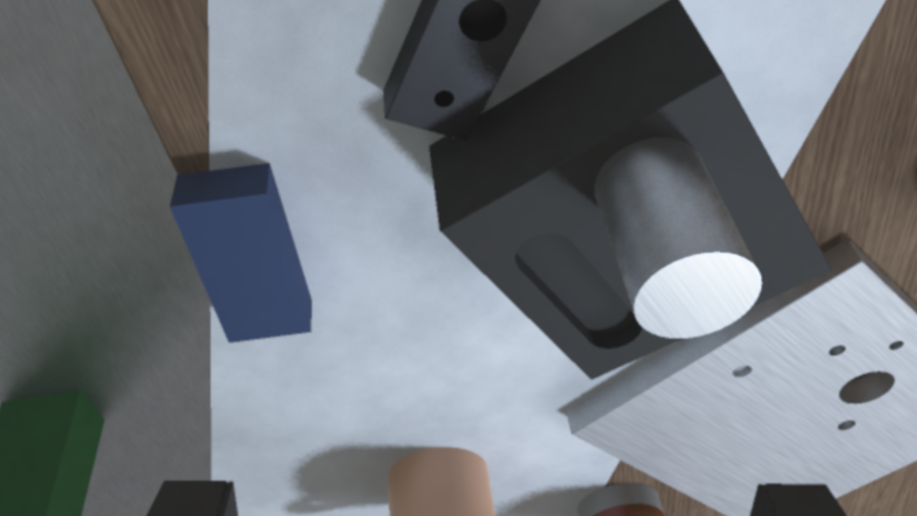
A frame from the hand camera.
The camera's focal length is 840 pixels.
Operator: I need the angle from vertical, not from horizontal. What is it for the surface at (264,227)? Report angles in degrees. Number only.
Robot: 90
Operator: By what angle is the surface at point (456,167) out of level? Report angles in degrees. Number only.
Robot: 90
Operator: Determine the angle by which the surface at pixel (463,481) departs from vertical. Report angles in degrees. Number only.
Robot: 0
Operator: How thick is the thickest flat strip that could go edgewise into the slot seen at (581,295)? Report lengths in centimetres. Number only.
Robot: 2.4
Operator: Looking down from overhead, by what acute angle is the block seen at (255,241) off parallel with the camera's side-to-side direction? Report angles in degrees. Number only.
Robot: 85
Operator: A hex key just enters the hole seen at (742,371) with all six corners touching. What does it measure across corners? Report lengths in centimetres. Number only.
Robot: 1.1
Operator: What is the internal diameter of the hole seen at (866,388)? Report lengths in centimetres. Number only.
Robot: 3.2
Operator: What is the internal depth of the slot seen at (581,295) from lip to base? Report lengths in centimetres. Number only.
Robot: 0.9
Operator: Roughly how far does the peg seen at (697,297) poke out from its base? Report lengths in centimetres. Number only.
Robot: 5.8
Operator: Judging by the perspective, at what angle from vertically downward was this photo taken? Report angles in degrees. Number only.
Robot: 46
